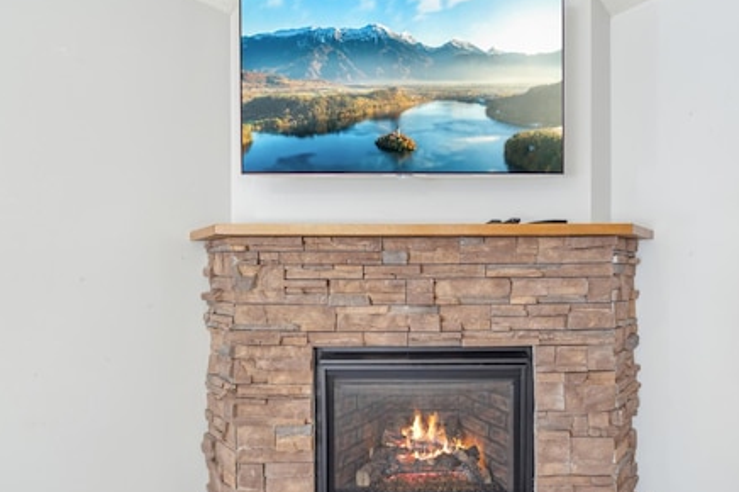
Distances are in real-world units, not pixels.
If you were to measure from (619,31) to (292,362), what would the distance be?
1.98 metres

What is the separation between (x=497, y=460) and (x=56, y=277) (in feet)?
5.75

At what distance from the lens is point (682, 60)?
1.85m

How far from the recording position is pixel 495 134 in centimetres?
191

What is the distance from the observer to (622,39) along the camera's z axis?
2.05 metres

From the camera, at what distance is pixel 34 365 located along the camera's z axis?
1.76 m

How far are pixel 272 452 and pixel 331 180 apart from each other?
1118mm

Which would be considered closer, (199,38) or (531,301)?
(531,301)

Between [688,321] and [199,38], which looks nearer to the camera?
[688,321]

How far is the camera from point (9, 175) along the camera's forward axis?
5.77 feet

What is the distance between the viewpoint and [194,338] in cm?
210

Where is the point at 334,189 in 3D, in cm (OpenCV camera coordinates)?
(-14, -23, 210)

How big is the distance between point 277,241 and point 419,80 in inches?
33.2

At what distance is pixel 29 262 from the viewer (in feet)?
5.83

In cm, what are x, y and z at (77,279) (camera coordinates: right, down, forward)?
(-104, 13, 186)

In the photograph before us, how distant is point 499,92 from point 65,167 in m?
1.62

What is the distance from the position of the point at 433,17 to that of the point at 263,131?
0.80 metres

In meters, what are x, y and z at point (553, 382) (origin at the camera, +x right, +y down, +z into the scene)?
(0.71, 0.52, 1.74)

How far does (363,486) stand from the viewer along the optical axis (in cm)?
185

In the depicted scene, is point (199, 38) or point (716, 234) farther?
point (199, 38)

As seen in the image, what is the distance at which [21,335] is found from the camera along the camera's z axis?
1.74 meters
